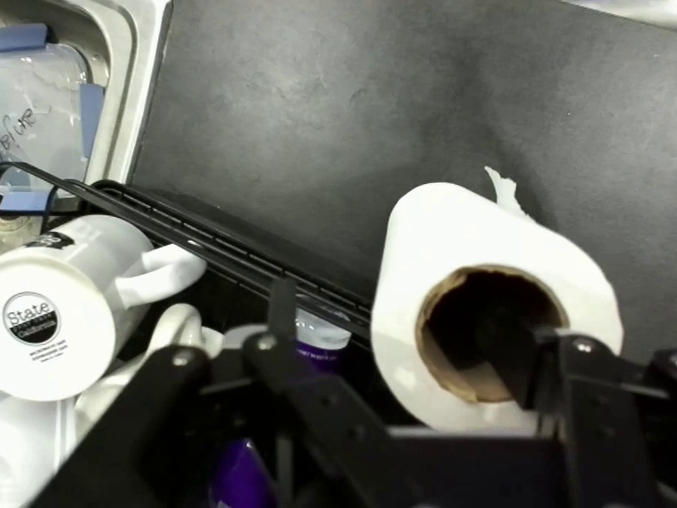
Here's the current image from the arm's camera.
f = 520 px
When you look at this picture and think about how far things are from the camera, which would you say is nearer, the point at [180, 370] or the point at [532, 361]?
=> It's the point at [180, 370].
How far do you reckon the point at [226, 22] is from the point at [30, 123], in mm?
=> roughly 337 mm
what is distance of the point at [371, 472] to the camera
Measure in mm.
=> The camera is 76 mm from the point at [371, 472].
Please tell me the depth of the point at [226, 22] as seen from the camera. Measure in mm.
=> Depth: 377 mm.
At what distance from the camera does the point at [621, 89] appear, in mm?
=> Somewhere near 317 mm.
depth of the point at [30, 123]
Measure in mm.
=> The depth is 573 mm.
